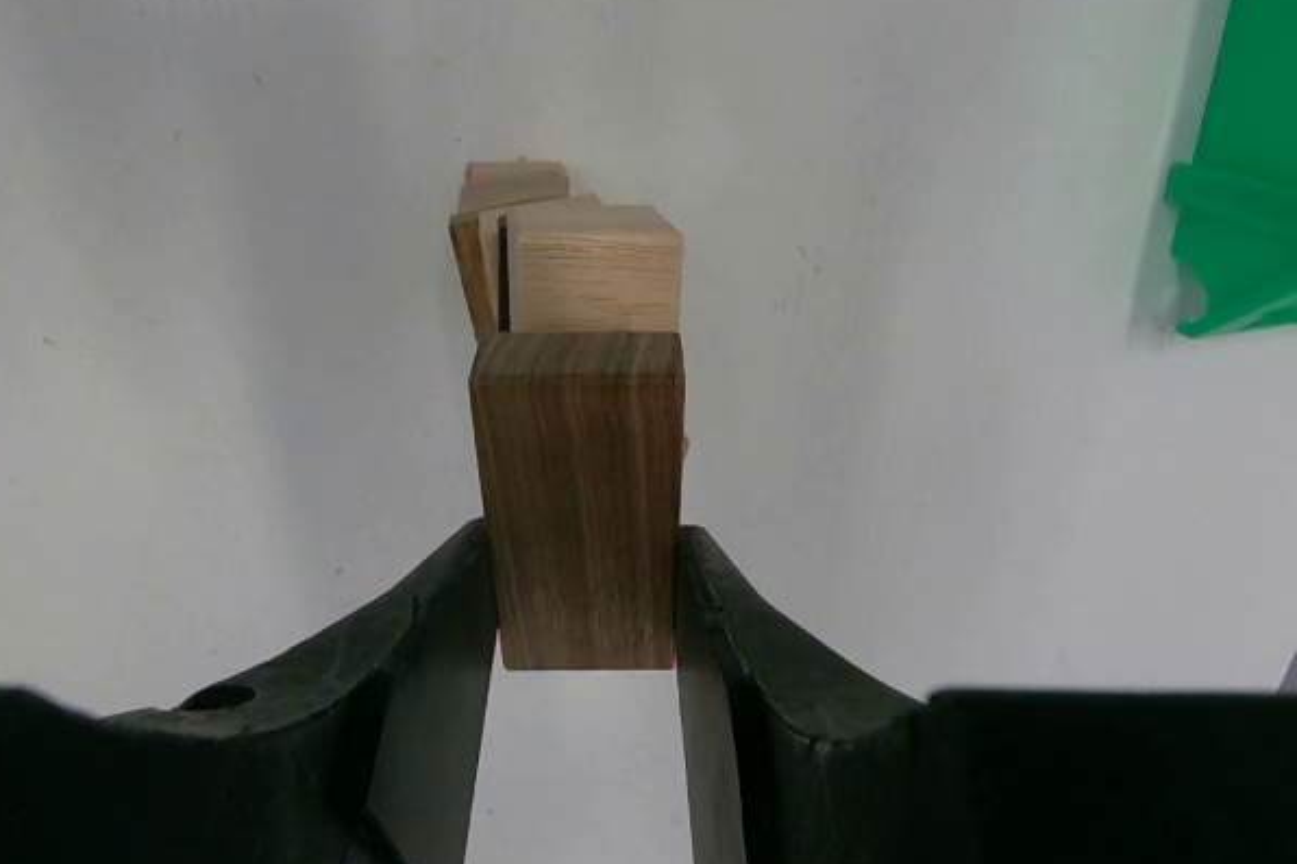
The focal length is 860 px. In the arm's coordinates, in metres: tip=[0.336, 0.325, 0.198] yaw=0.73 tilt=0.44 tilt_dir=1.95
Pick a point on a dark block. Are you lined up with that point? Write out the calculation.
Dark block: at (577, 497)
Where the gripper would land: (587, 538)
Offset right in the image ≈ -0.002 m
Offset up in the image ≈ 0.015 m
Image right, in the arm's axes = (cos(yaw), sin(yaw)) = (cos(0.73), sin(0.73)) = (0.745, 0.667)
Image up, in the arm's axes = (-sin(yaw), cos(yaw)) = (-0.667, 0.745)
Move = offset right × image right + offset up × image up = -0.002 × (0.745, 0.667) + 0.015 × (-0.667, 0.745) = (-0.011, 0.010) m
Goal = tip + move = (0.336, 0.325) + (-0.011, 0.010) = (0.325, 0.335) m
Length of the move = √((-0.011)² + 0.010²) = 0.015 m
Lined up (within 0.02 m)? 0.015 < 0.02, so yes
